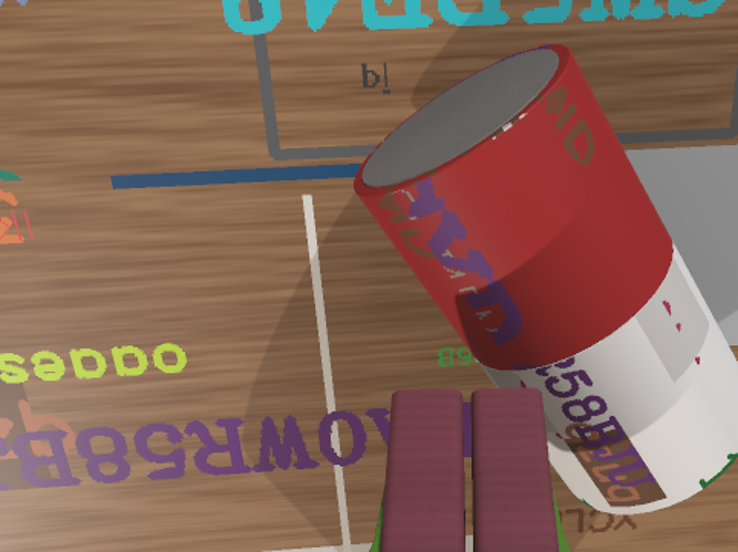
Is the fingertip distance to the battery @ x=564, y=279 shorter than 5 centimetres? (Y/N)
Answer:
Y.
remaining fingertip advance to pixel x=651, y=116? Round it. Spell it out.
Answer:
Four centimetres.
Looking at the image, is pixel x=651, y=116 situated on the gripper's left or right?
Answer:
Right.
